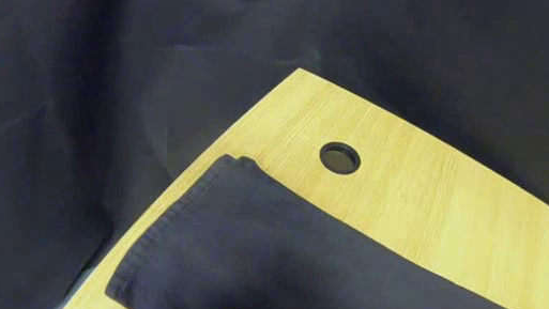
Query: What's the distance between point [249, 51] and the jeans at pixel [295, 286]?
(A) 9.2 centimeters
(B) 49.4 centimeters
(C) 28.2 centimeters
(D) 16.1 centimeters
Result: (B)
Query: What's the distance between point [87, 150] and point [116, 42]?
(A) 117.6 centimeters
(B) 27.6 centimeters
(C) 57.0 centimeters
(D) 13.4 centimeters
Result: (B)
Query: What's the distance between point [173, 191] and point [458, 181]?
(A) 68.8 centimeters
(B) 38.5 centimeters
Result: (B)
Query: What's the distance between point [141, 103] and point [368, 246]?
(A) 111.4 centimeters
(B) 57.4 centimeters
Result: (B)
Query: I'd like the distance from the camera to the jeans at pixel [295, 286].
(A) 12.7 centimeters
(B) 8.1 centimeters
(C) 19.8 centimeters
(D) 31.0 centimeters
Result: (D)
